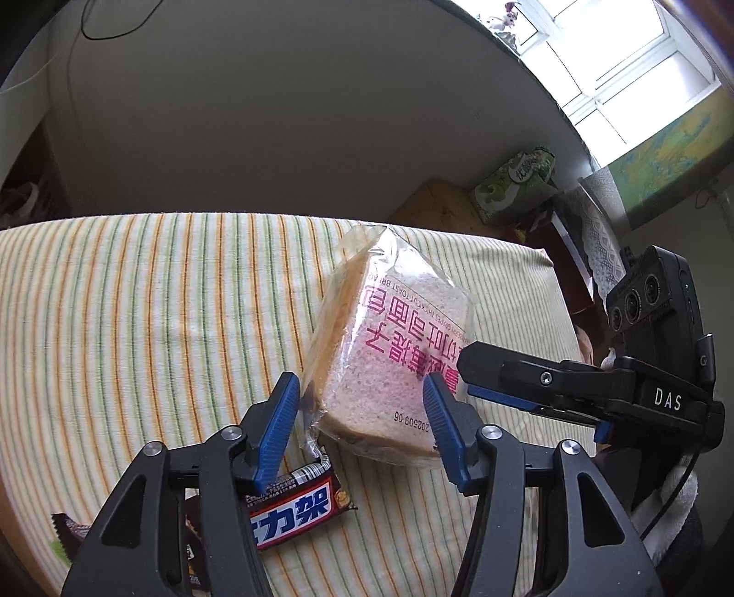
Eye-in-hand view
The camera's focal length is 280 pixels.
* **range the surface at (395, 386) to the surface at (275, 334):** 65 mm
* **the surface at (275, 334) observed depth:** 137 mm
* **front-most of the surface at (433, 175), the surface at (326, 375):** the surface at (326, 375)
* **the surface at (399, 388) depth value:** 114 mm
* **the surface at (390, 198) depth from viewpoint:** 767 mm
